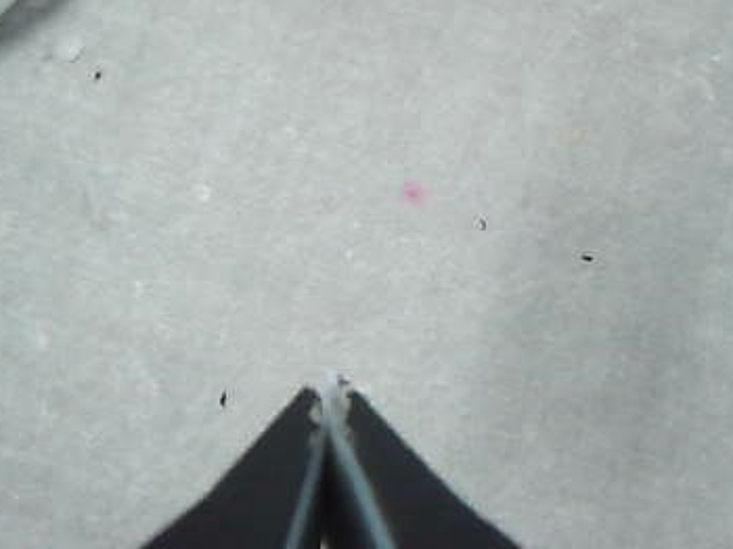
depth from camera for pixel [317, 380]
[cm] Roughly 41 cm
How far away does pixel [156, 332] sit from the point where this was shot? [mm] Roughly 407 mm
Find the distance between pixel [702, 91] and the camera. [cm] Roughly 50 cm
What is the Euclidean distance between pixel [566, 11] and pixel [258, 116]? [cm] Roughly 18 cm
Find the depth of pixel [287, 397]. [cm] Roughly 41 cm
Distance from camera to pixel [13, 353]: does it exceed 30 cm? Yes
